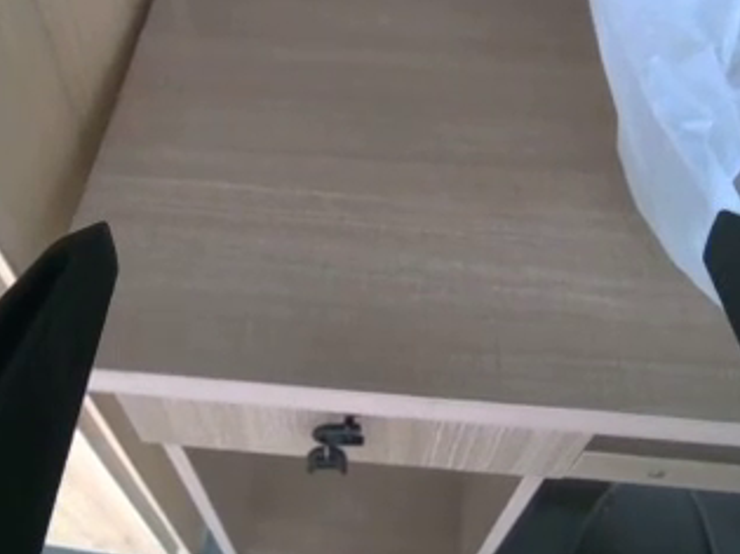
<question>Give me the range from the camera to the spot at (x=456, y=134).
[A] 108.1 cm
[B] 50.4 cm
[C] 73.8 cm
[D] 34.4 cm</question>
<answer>[B] 50.4 cm</answer>
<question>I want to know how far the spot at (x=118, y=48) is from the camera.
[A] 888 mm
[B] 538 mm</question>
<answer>[B] 538 mm</answer>
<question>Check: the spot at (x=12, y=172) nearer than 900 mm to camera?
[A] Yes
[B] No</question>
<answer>[A] Yes</answer>
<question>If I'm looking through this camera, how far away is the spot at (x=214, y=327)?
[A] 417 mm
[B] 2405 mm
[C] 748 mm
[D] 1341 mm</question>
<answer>[A] 417 mm</answer>
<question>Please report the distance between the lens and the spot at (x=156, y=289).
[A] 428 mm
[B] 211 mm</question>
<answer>[A] 428 mm</answer>
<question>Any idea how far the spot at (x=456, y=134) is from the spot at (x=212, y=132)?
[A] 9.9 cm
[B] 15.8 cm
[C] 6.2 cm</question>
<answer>[B] 15.8 cm</answer>
